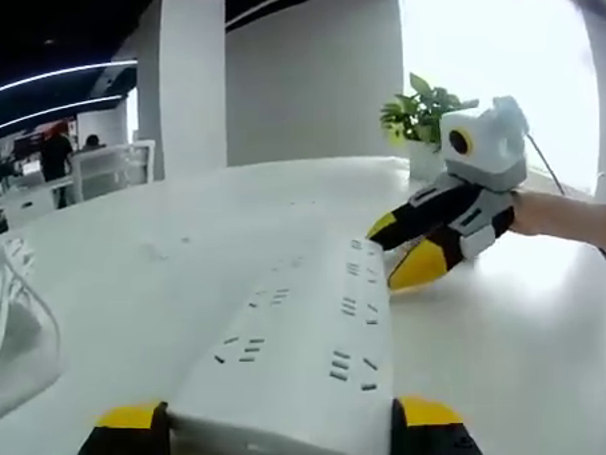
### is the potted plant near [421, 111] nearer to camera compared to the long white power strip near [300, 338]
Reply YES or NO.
NO

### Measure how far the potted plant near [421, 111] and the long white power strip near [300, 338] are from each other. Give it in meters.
Straight line: 0.924 meters.

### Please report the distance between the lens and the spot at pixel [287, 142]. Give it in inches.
Close to 111.1 inches.

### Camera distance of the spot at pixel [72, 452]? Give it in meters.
0.064 meters.

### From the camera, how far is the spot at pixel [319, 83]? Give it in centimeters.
Roughly 242.0 centimeters.

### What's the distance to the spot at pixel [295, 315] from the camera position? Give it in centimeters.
That's 13.6 centimeters.

